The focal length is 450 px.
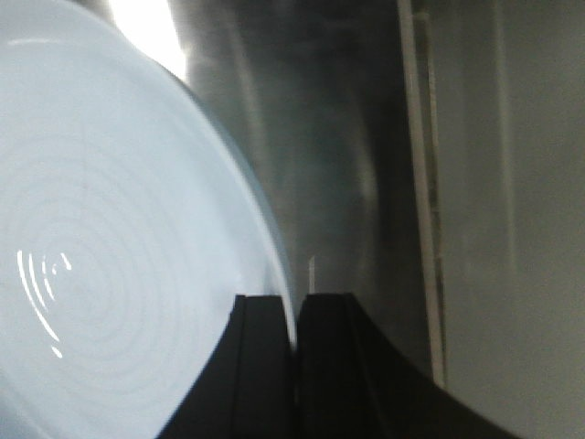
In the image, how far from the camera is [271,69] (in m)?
0.22

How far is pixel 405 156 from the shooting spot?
19.8 centimetres

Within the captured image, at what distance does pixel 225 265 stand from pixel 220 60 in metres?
0.13

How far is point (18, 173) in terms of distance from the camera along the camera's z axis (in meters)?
0.16

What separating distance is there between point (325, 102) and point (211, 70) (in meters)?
0.07

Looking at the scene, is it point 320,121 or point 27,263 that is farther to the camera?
point 320,121

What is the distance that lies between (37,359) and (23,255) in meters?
0.04

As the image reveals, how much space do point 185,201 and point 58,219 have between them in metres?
0.05

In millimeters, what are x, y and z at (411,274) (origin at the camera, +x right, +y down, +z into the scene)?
(55, 32, 209)

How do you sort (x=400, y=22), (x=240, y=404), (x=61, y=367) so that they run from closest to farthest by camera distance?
1. (x=240, y=404)
2. (x=61, y=367)
3. (x=400, y=22)

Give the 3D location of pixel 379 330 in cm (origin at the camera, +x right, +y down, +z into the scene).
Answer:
(1.8, 2.6, 9.5)

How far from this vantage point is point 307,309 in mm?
103

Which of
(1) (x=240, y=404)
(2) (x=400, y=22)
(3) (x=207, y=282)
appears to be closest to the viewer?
(1) (x=240, y=404)

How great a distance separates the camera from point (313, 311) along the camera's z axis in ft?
0.34

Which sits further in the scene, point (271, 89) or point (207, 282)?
point (271, 89)

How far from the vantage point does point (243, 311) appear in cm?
10.6

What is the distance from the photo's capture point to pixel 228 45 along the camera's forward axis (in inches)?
8.97

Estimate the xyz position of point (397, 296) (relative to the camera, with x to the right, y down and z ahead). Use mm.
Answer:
(50, 43, 213)

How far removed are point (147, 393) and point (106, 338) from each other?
0.03 meters

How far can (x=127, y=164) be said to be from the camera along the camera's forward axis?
0.482ft

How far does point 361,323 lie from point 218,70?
0.17 m

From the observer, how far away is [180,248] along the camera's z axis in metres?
0.15

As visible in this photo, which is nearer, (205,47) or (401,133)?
(401,133)
